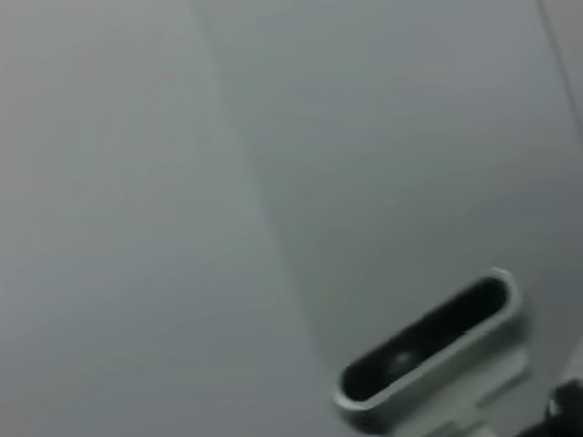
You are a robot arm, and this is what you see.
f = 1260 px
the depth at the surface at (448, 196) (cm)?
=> Roughly 106.6 cm.
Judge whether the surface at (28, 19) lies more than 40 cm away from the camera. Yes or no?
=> Yes.
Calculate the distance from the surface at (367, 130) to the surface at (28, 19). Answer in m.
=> Around 0.318 m, point to point.
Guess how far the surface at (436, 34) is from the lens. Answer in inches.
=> I'd estimate 42.1 in.
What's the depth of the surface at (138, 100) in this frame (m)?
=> Approximately 0.865 m.
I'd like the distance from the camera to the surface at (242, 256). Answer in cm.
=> I'd say 87.7 cm.
